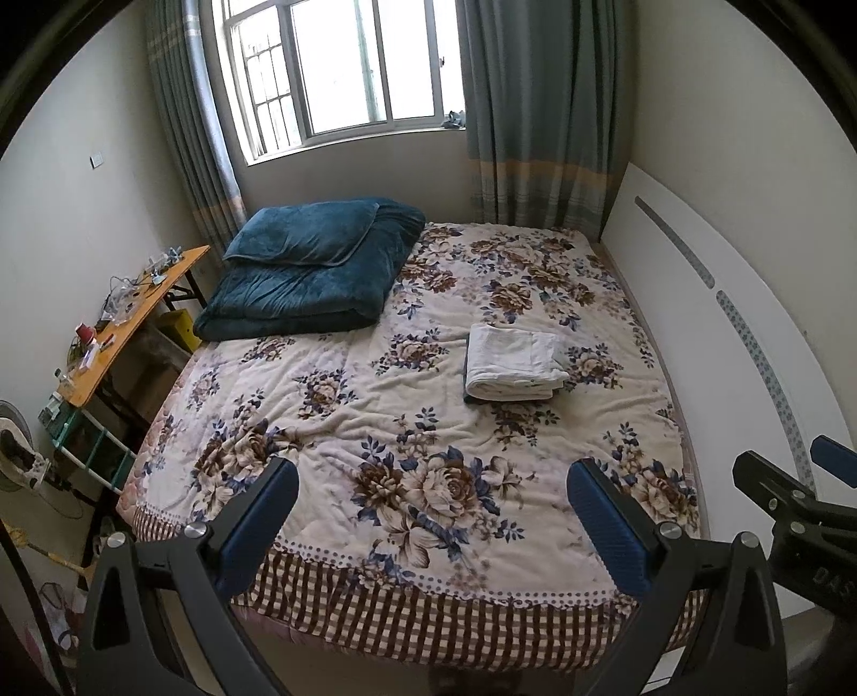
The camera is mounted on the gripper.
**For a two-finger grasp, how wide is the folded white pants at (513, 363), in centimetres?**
The folded white pants at (513, 363): about 27.6 centimetres.

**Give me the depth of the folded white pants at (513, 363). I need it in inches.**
Close to 34.5 inches.

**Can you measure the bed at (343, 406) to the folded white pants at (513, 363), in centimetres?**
Close to 50.1 centimetres.

